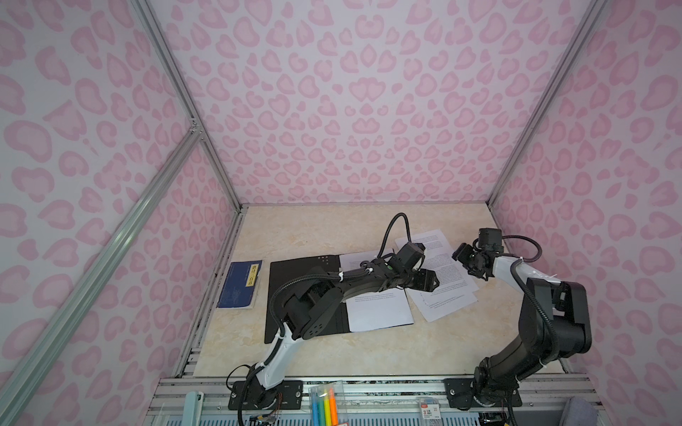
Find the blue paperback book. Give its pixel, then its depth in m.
(239, 286), 0.956 m
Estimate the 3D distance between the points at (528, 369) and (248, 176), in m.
1.137
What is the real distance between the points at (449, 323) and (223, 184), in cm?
105.1
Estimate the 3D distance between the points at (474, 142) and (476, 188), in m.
0.248
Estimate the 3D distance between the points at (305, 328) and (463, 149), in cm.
90.8
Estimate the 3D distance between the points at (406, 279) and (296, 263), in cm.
45.9
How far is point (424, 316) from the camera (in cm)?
89.1
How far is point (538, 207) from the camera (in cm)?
97.3
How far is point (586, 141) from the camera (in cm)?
77.9
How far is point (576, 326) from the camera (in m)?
0.470
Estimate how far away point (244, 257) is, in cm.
105.5
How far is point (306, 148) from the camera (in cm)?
104.9
